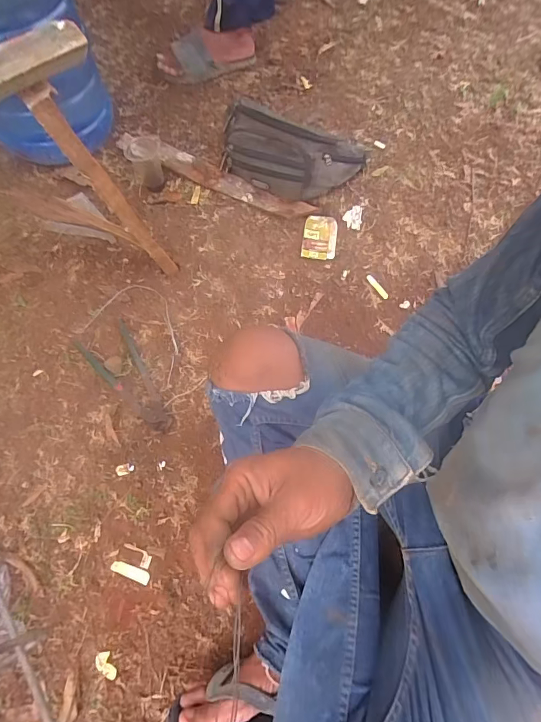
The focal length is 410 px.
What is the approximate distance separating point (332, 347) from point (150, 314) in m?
0.40

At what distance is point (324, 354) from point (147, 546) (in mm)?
393

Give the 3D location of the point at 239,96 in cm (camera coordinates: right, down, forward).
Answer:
(-7.7, -65.4, 100.4)

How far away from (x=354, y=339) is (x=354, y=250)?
0.643 feet

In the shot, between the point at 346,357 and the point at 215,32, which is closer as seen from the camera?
the point at 346,357

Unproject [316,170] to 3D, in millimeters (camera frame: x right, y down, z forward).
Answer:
(94, -386, 823)

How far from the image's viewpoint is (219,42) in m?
0.99

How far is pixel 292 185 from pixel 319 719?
32.58 inches

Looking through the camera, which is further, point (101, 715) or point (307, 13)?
point (307, 13)

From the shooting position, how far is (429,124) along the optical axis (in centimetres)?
97.0

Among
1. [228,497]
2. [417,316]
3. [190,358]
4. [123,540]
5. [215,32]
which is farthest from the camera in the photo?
[215,32]

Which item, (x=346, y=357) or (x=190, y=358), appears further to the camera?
(x=190, y=358)

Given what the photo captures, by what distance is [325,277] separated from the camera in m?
0.81

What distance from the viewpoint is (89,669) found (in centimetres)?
54.5

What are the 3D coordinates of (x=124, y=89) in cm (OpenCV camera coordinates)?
(-36.6, -68.0, 101.8)

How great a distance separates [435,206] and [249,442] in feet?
2.27

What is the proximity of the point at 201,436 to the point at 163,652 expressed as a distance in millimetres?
301

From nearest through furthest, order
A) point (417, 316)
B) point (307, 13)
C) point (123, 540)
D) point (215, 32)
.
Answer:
point (417, 316) → point (123, 540) → point (215, 32) → point (307, 13)

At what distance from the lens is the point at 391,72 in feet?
3.47

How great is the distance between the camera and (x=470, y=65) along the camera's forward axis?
1.06 meters

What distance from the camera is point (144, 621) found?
569mm

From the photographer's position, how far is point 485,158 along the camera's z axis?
0.94m

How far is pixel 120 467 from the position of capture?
0.65 m
